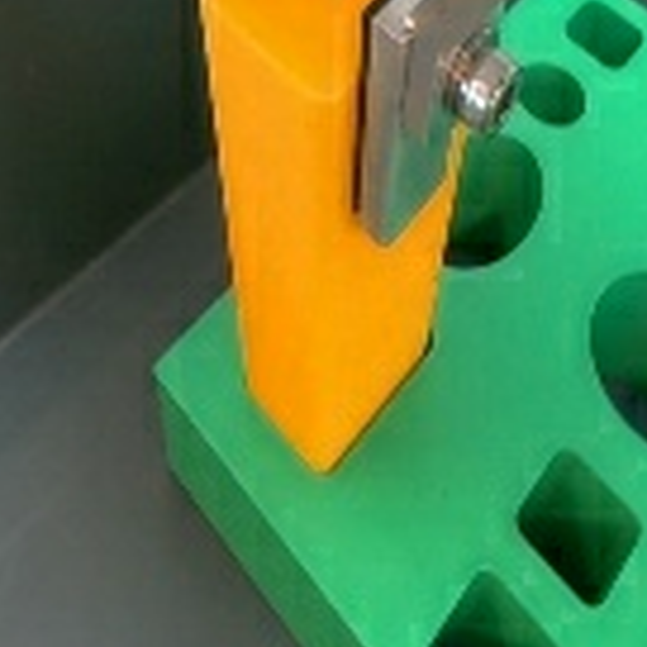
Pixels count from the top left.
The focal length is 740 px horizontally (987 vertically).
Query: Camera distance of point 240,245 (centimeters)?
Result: About 16.0 centimetres.
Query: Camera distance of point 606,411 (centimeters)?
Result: About 22.9 centimetres.
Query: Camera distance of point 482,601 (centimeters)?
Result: About 21.7 centimetres.
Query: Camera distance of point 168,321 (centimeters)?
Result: About 29.0 centimetres.
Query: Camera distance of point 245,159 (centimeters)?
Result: About 13.9 centimetres.
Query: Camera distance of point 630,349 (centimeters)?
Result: About 27.9 centimetres.
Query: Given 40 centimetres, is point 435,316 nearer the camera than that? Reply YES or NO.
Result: YES.
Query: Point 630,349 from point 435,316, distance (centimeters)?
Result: About 8.8 centimetres.
